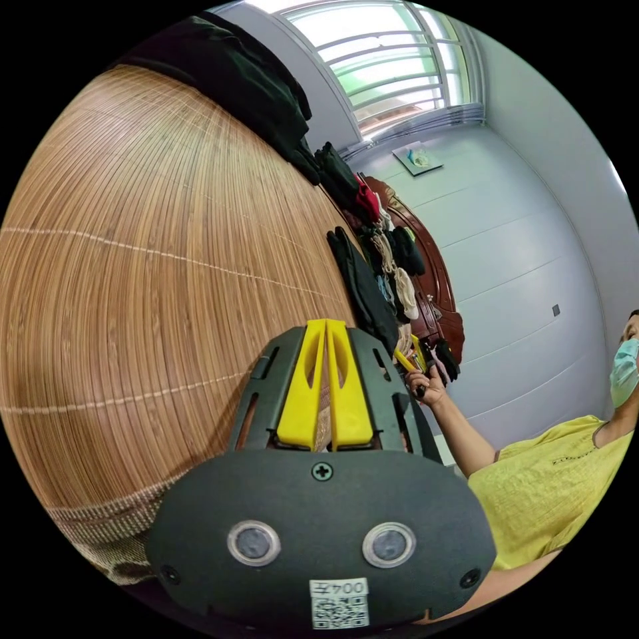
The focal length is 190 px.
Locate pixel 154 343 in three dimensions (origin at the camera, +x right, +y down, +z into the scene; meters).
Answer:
(-0.095, 0.010, 0.082)

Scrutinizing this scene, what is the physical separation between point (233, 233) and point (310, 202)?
1.526 ft

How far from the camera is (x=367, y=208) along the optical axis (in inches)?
50.72

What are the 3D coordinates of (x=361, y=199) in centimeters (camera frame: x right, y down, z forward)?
(29.8, -93.9, 120.4)

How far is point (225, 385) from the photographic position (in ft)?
0.379

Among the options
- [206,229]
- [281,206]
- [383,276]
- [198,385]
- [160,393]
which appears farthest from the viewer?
[383,276]

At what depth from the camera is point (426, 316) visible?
1.756 m

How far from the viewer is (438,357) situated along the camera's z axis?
1.445 m

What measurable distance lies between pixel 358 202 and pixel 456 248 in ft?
4.852

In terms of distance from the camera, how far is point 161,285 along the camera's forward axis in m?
0.095

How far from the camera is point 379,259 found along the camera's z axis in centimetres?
147.5

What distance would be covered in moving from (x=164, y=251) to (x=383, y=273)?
152.8cm

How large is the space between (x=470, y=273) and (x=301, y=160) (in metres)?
2.174

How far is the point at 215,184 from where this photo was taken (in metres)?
0.169

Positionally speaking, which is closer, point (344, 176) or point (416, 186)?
point (344, 176)

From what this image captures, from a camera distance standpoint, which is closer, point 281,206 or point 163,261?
point 163,261

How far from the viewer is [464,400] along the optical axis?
5.796 feet

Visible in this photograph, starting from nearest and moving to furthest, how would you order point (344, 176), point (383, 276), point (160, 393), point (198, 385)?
point (160, 393) → point (198, 385) → point (344, 176) → point (383, 276)

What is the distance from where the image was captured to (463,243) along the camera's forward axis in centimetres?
176.6

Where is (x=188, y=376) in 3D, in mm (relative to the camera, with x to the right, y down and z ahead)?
(-80, 30, 95)

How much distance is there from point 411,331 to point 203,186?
1.877 metres

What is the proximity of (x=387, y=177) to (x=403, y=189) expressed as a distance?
0.335 m

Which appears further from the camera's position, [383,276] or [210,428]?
[383,276]
